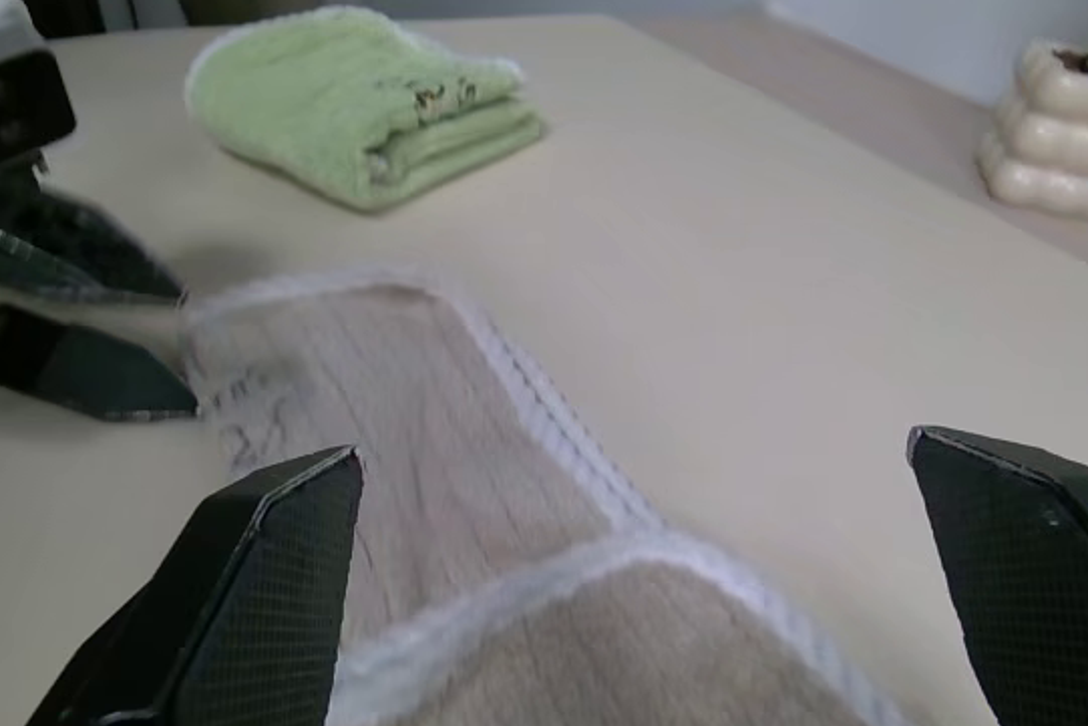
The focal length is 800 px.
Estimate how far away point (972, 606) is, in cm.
8.7
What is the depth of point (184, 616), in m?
0.06
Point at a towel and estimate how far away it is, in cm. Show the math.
Position in the image: (326, 95)
Opposite edges: (203, 51), (498, 158)
Size in pixels = √((498 − 203)² + (158 − 51)²) = 314 px
Actual size ≈ 16.6 cm
Depth = focal length × actual size ÷ size in pixels = 800 × 16.6 ÷ 314 = 42.3 cm
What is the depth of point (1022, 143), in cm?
48.4
